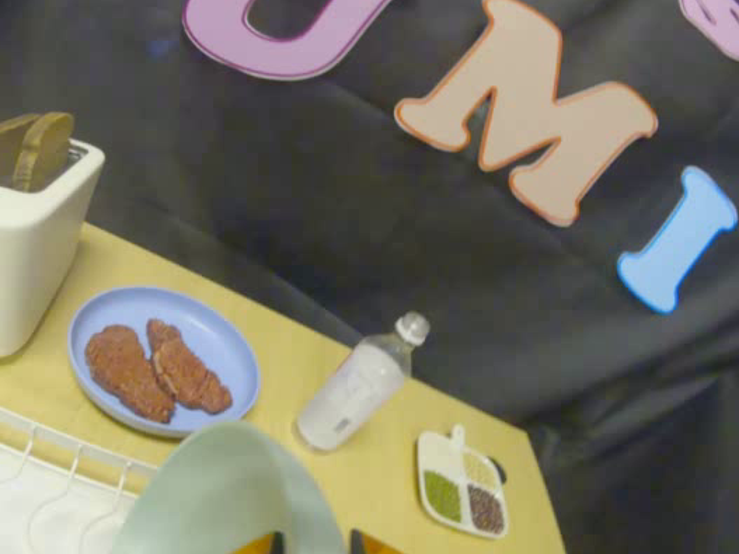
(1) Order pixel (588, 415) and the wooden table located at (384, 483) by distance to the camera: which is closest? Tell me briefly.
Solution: That would be the wooden table located at (384, 483).
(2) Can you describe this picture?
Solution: A tilted view of a light wooden table against a black backdrop with big colored letters, holding a white toaster with bread, a plate of brown meat, a bottle, a small divided tray and part of a white rack, with a pale green dish close to the camera.
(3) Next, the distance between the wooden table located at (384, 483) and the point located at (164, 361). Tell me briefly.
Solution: Straight line: 0.290 metres.
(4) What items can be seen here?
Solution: Toaster with bread, plate of meat, bottle, divided tray, pale green dish, white rack, letters
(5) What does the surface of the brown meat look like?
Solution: It looks rough and bumpy.
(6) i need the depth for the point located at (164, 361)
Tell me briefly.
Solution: I'd say 0.421 metres.
